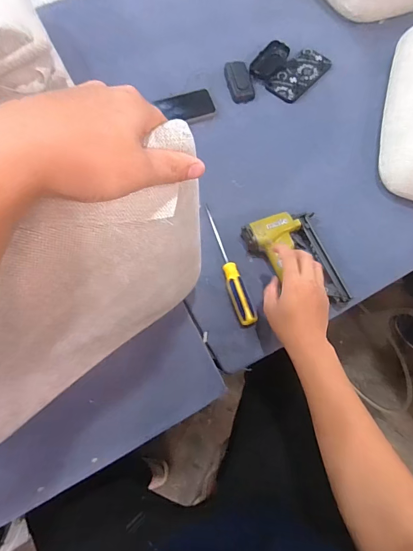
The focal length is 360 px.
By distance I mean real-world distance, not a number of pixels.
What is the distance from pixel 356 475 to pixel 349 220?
44.7 centimetres

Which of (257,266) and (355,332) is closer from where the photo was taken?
(257,266)

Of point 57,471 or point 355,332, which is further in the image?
point 355,332

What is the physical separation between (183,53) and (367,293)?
69.4cm

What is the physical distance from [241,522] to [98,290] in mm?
442

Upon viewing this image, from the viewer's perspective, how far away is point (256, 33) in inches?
33.28

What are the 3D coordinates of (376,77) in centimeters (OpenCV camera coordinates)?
(39.5, -45.9, 78.9)

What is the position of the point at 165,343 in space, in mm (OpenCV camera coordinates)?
(-68, 114, 611)

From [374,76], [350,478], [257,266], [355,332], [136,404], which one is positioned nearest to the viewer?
[350,478]

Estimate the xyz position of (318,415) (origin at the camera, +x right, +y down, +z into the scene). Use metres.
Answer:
(0.146, 0.181, 0.456)

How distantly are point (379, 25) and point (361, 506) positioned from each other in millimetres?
1069

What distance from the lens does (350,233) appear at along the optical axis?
2.190 feet

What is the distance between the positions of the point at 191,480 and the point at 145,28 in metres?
1.409

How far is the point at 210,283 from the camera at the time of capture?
0.625 metres

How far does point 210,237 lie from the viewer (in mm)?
664

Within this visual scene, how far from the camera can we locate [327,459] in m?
0.438

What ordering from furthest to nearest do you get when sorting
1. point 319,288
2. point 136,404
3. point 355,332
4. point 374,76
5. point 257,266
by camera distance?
point 355,332 > point 374,76 > point 257,266 > point 136,404 > point 319,288

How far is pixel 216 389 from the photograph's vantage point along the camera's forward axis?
0.586 metres

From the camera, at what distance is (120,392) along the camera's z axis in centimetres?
58.6

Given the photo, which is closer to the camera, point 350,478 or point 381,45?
point 350,478

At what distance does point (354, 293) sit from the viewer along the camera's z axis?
2.052 feet

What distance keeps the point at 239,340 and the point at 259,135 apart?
44.6 centimetres

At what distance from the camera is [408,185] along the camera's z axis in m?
0.664
